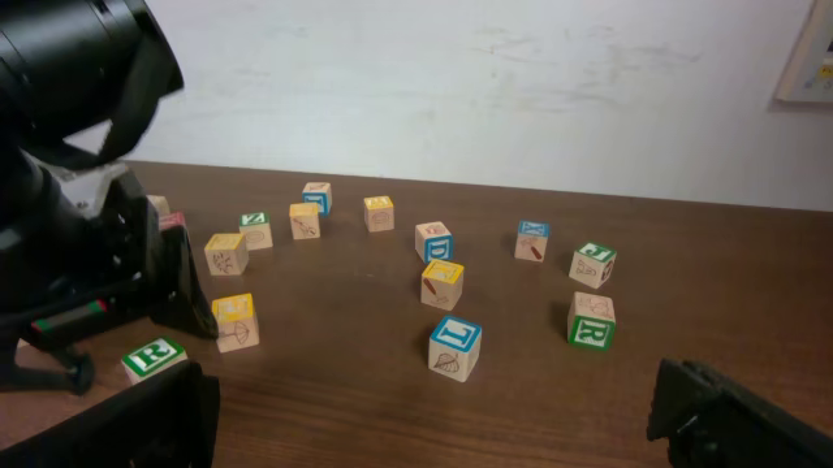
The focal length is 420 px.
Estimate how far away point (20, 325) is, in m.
0.19
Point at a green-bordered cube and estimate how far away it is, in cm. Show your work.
Location: (591, 319)
Opposite edges: (587, 345), (596, 296)
Apparent size = sqrt((596 - 587)^2 + (345 - 296)^2) = 50 px
Real size ≈ 4.2 cm
Depth = focal length * real size / apparent size = 420 * 4.2 / 50 = 35.3 cm
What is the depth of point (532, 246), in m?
0.44
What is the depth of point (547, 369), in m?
0.32
